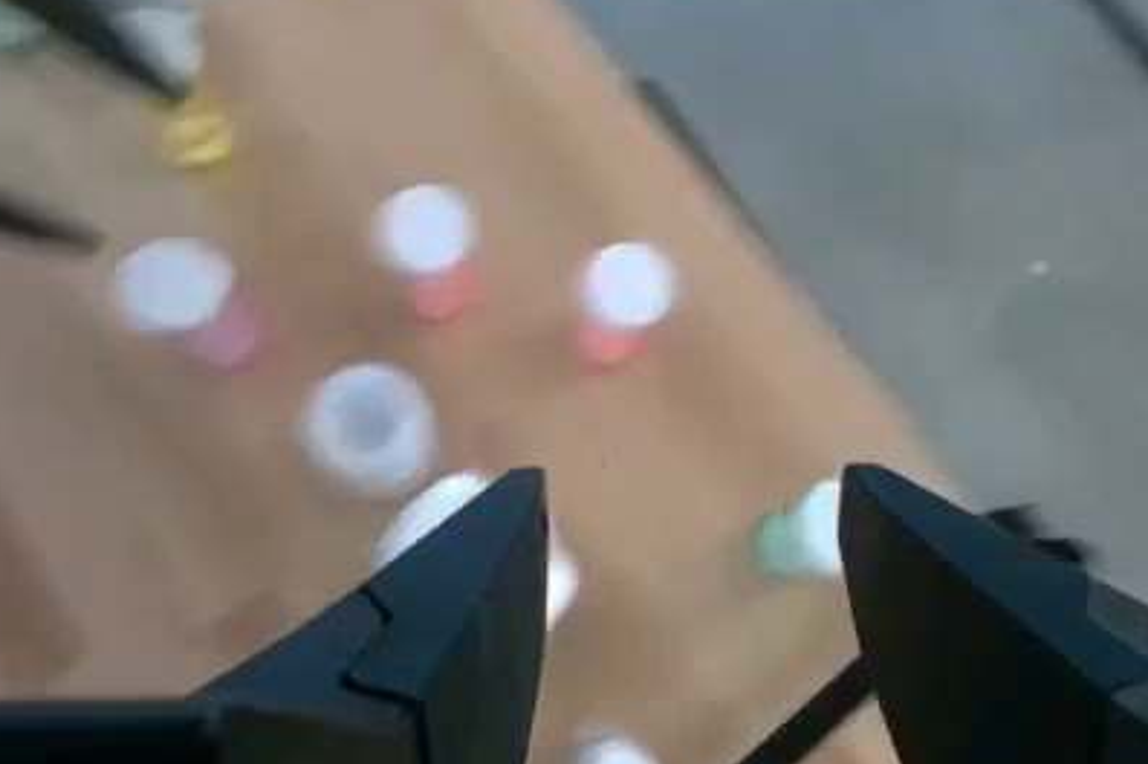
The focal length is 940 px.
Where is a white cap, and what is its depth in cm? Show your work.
Position in the image: (174, 279)
Edge pixels: (173, 238), (173, 331)
Size in pixels = 331 − 238 = 93 px
Actual size ≈ 2.7 cm
Depth = focal length × actual size ÷ size in pixels = 940 × 2.7 ÷ 93 = 27.3 cm
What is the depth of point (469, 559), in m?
0.080
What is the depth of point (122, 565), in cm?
43.0
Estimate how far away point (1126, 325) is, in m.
1.533
